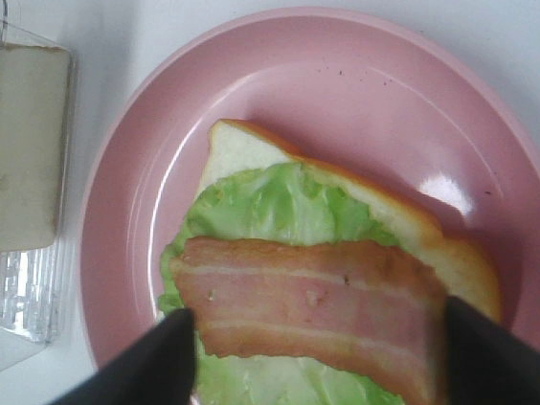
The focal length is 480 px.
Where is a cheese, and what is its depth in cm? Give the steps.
Pixel: (34, 72)
Opposite edges: (34, 47), (34, 248)
Size in pixels = 248 - 47 = 201 px
True size ≈ 10.1 cm
Depth = focal length * true size / size in pixels = 480 * 10.1 / 201 = 24.1 cm
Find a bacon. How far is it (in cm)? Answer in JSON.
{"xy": [358, 306], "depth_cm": 11.9}
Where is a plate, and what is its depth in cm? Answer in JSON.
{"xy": [371, 100], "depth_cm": 18.2}
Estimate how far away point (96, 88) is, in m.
0.252
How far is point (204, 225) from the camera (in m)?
0.192
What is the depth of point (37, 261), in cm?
27.6
